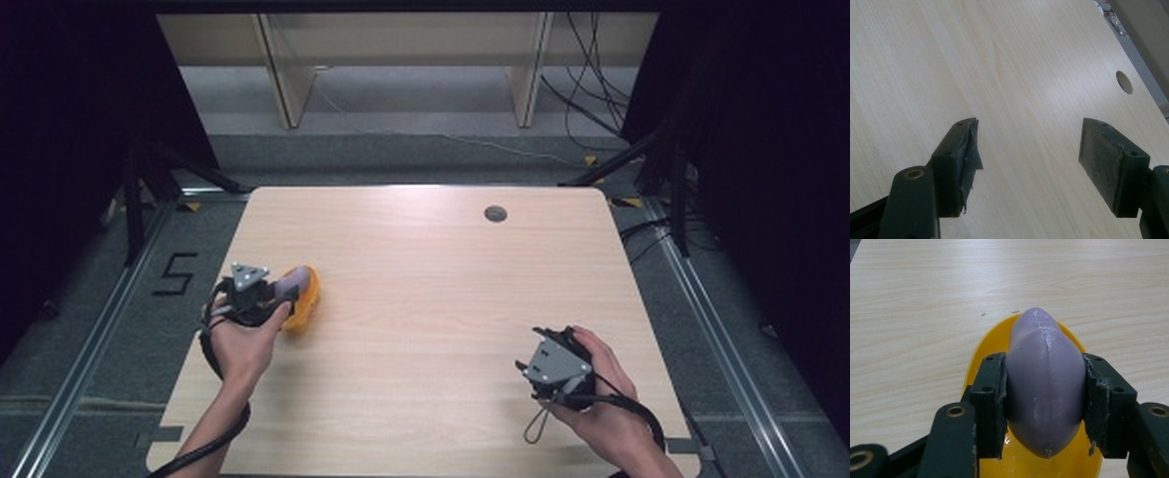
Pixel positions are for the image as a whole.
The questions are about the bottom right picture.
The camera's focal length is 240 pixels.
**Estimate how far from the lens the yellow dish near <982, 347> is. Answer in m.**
0.166 meters, roughly.

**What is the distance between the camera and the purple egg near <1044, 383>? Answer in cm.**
The depth is 7.9 centimeters.

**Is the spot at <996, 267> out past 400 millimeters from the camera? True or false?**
False

